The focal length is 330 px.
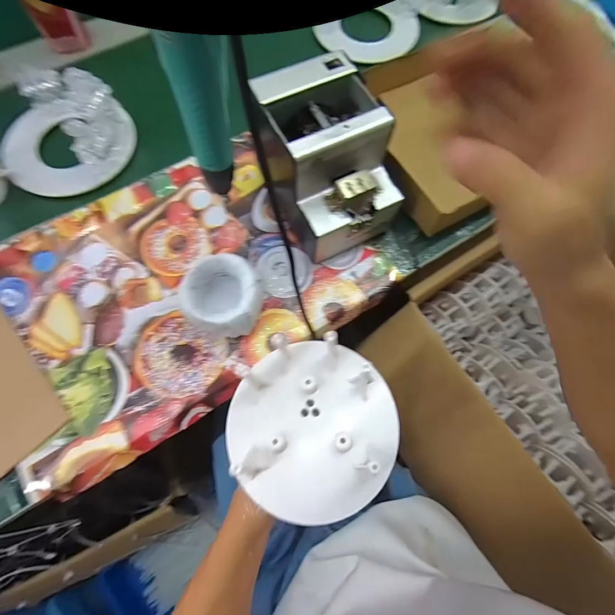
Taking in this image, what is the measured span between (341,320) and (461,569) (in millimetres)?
325

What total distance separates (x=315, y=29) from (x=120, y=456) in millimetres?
746

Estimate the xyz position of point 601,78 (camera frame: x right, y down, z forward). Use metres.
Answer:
(0.115, -0.090, 0.127)

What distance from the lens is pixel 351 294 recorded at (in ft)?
1.448

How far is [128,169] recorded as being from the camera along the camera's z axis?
0.540 meters

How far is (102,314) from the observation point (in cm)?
42.4

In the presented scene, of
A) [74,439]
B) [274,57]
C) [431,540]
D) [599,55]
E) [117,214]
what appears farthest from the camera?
[274,57]

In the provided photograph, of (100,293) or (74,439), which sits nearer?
(74,439)

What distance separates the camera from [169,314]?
42.9 cm

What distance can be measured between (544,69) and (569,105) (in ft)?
0.064

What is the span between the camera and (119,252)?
1.498ft

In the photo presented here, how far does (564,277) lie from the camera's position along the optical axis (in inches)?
6.75

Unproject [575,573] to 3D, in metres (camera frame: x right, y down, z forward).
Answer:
(0.301, 0.299, 0.365)

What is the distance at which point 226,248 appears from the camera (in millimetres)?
457

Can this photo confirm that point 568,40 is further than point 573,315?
No

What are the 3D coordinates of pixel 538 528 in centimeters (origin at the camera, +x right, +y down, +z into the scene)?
(28.5, 27.2, 40.1)

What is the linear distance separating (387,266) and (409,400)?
0.247 m

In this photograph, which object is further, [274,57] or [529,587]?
[274,57]

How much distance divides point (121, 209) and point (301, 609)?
1.886 ft

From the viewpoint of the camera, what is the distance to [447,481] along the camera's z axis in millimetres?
499

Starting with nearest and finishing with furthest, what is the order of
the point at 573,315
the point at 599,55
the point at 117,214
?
the point at 599,55
the point at 573,315
the point at 117,214

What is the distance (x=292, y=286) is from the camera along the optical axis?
44.6cm

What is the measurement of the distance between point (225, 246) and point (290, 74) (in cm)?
22.2
